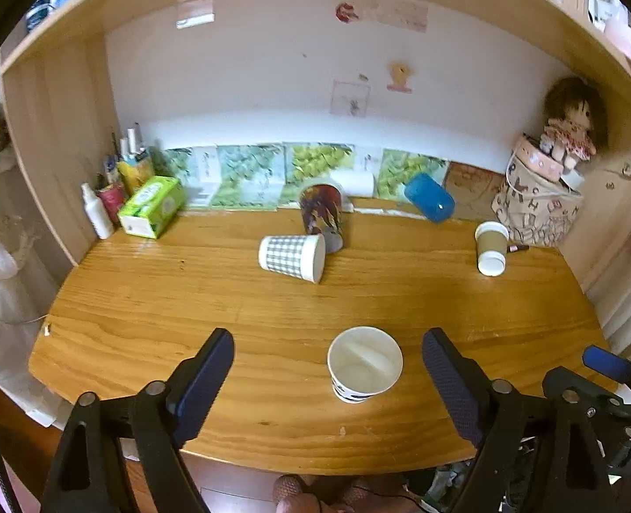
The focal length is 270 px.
Q1. Determine whether the white paper cup at (x=364, y=364) is positioned at a distance of less than 20 inches from the camera.
A1. Yes.

Q2. For this image, is the patterned bag at (x=538, y=211) less than 9 inches away from the camera?
A2. No.

Q3. Is the green tissue box at (x=151, y=207) set back farther from the camera than the checked cup at (x=293, y=257)?
A3. Yes.

Q4. Is the blue cup at (x=429, y=202) nearer to the camera than the brown sleeved cup at (x=492, y=249), or the other way round?
A4. The brown sleeved cup.

Q5. Compute the depth of the wooden table at (x=237, y=308) in camera coordinates. Answer in inches. Round it.
A5. 15 inches.

Q6. What is the Euclidean distance between the patterned bag at (x=538, y=211) and the white paper cup at (x=364, y=364) in inches? Round it.
A6. 20 inches.

Q7. checking depth order, the spot at pixel (x=365, y=45) or the spot at pixel (x=351, y=368) nearer the camera?
A7. The spot at pixel (x=351, y=368).

